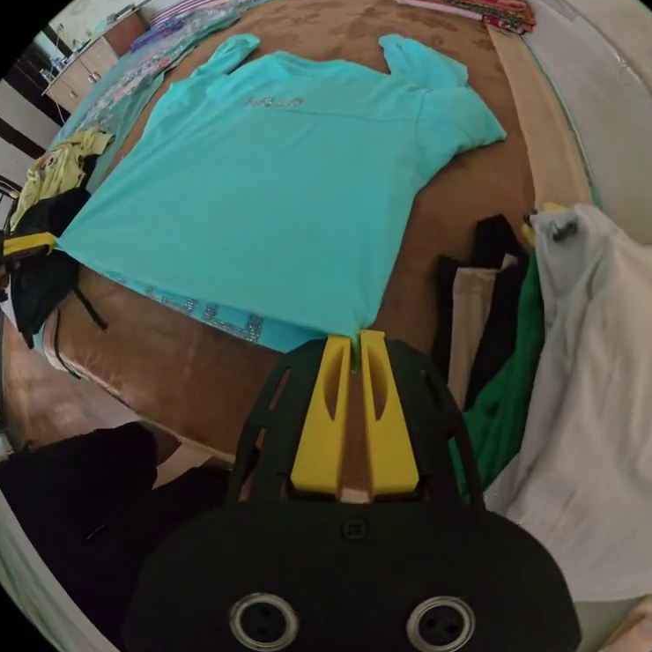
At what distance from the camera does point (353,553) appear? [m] 0.038
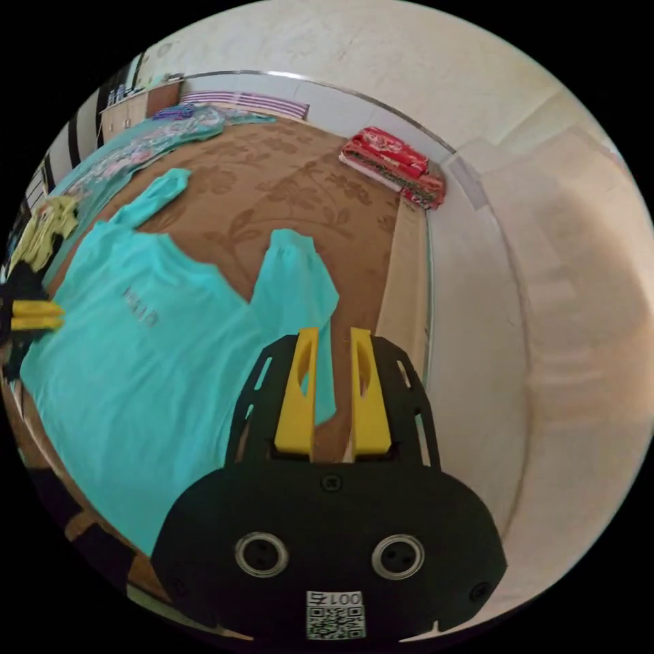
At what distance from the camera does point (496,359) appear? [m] 0.285
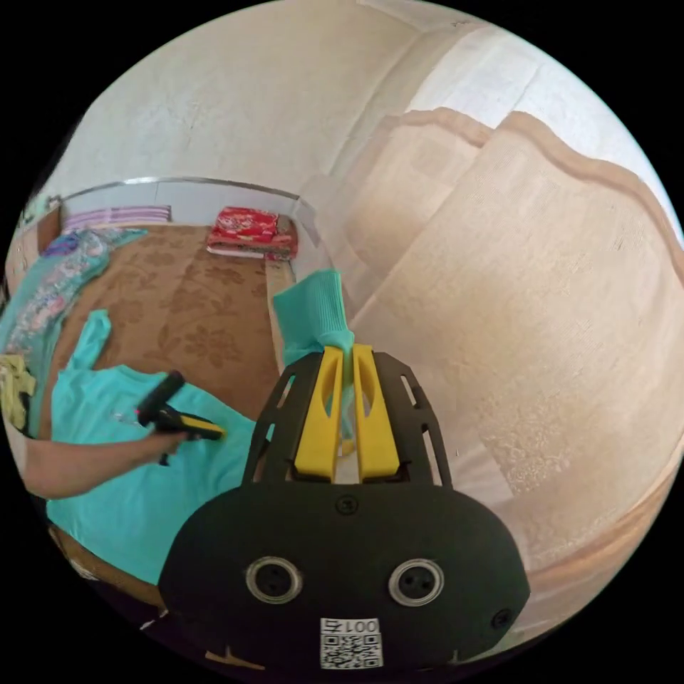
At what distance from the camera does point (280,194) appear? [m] 1.140
